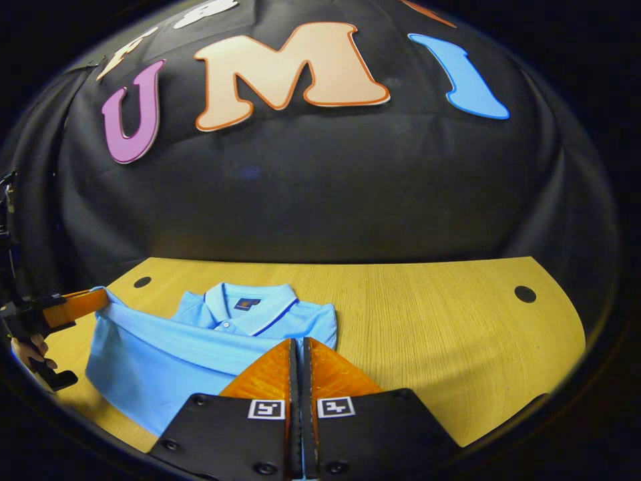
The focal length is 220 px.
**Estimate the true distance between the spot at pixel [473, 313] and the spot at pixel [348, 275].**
24.9 cm

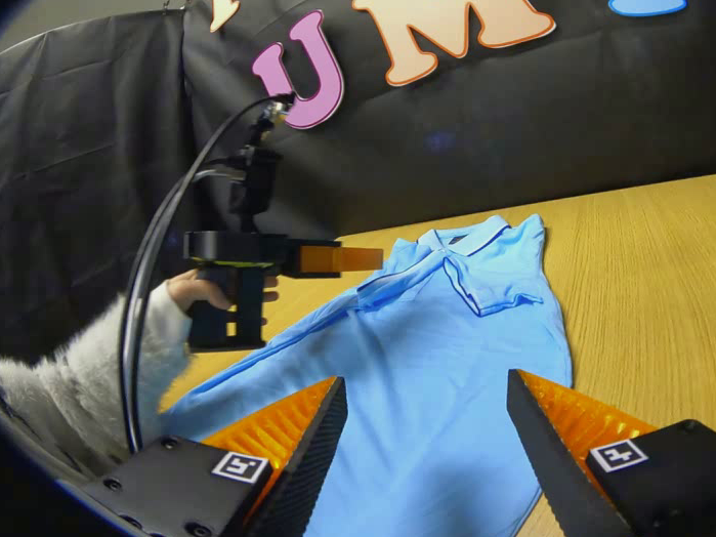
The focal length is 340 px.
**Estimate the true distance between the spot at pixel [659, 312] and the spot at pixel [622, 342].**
5.2 cm

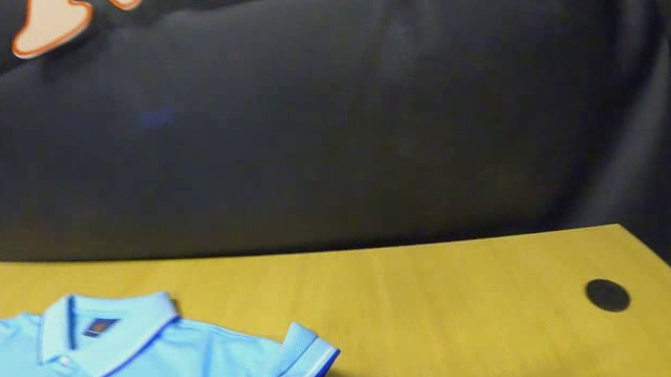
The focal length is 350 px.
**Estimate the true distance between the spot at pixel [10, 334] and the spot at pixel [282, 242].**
37.1 cm

